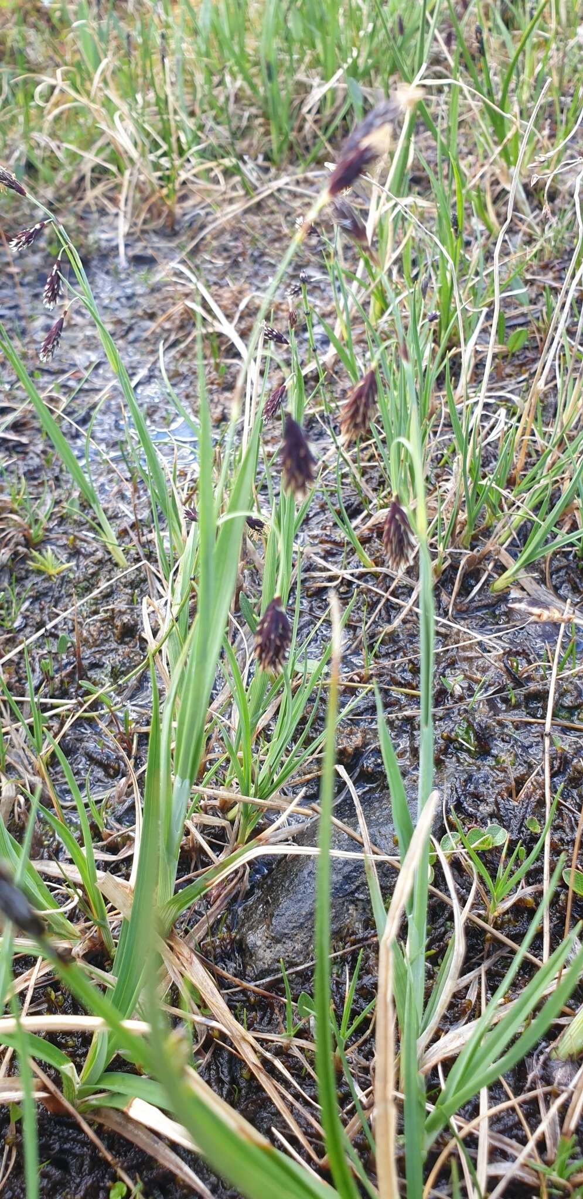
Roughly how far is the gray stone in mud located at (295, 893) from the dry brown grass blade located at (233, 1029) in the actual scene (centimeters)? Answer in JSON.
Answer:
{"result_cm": 3.7}
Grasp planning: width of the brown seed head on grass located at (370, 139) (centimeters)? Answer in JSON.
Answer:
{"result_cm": 0.6}
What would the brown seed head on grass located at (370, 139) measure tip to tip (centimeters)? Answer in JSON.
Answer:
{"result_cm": 2.0}
